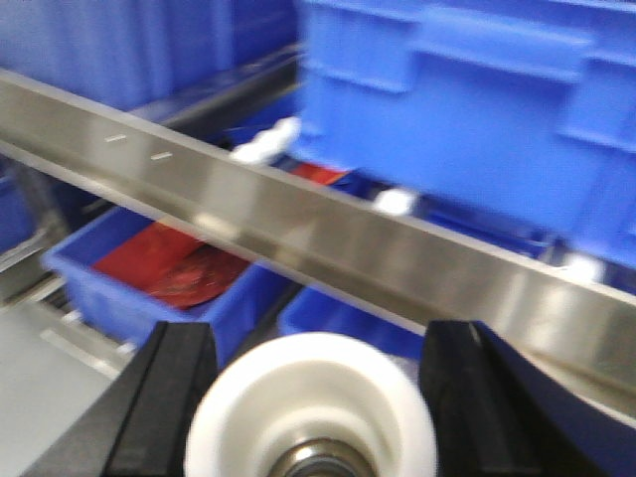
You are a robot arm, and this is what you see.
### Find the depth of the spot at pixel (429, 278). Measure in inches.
14.2

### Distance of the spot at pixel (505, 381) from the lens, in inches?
3.5

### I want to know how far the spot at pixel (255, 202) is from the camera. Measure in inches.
16.7

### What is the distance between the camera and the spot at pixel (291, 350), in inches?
4.1

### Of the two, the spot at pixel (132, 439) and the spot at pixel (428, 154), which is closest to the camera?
spot at pixel (132, 439)

